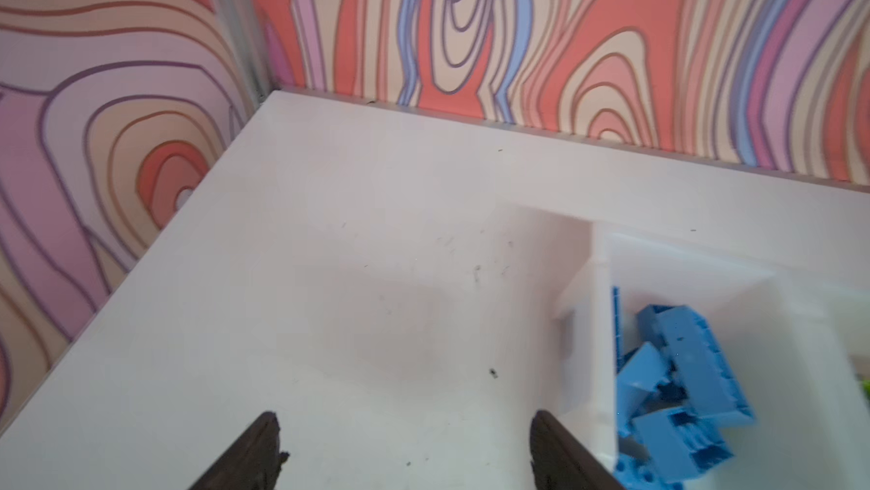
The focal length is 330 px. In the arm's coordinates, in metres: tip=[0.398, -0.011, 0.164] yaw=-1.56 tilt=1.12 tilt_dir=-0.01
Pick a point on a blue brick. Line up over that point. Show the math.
Blue brick: at (686, 445)
Where the gripper would land: (393, 481)
Gap right in the picture ≈ 0.162 m
Gap up in the picture ≈ 0.011 m
Picture right, in the arm's axes = (cos(yaw), sin(yaw)) = (cos(-1.56), sin(-1.56)) = (0.011, -1.000)
Picture up, in the arm's axes = (-sin(yaw), cos(yaw)) = (1.000, 0.011)
Move = gap right × picture right + gap up × picture up = 0.162 × (0.011, -1.000) + 0.011 × (1.000, 0.011) = (0.013, -0.162) m
Goal = tip + move = (0.398, -0.011) + (0.013, -0.162) = (0.411, -0.173) m
Distance to move = √(0.013² + (-0.162)²) = 0.163 m
Lined up already (within 0.02 m)? 0.163 ≥ 0.02, so no
